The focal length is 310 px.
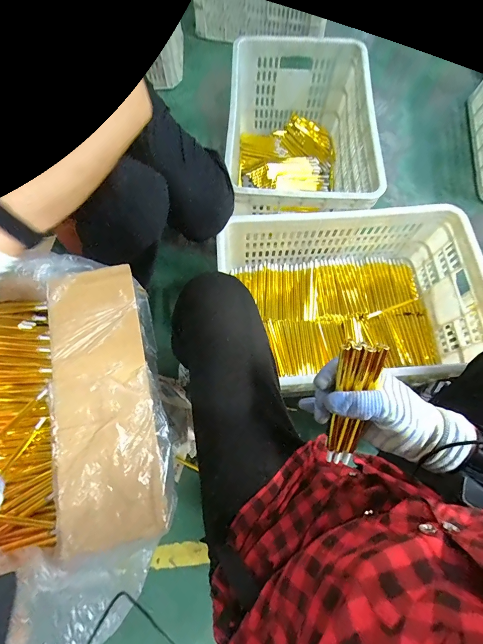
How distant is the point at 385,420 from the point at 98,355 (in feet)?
1.184

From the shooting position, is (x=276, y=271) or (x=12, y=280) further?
(x=276, y=271)

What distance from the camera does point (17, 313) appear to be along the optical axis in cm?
52.0

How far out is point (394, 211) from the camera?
0.648 meters

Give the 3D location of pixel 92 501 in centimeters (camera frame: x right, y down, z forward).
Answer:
(-17.5, 21.1, 36.7)

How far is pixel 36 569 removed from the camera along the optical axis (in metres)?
0.356

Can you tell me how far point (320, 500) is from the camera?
377 millimetres

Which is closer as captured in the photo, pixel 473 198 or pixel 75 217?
pixel 75 217

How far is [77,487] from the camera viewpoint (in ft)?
1.216

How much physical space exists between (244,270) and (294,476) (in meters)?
0.532

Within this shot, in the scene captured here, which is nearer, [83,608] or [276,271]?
[83,608]

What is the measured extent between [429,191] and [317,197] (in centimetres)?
58.9

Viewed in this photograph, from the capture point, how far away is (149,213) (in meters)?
0.544

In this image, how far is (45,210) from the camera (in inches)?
13.40

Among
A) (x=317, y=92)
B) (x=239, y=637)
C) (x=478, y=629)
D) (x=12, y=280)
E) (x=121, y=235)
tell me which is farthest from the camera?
(x=317, y=92)

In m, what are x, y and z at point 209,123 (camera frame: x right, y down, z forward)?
(-0.114, -0.702, 1.102)

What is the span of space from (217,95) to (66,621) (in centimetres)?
135.2

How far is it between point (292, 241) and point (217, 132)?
0.645m

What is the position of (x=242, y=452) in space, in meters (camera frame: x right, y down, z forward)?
(0.002, 0.169, 0.405)

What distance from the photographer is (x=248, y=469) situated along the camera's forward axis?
0.403 meters

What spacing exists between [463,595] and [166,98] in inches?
54.56

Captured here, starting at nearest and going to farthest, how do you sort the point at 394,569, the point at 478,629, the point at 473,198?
the point at 478,629 < the point at 394,569 < the point at 473,198

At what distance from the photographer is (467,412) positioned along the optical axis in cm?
58.6
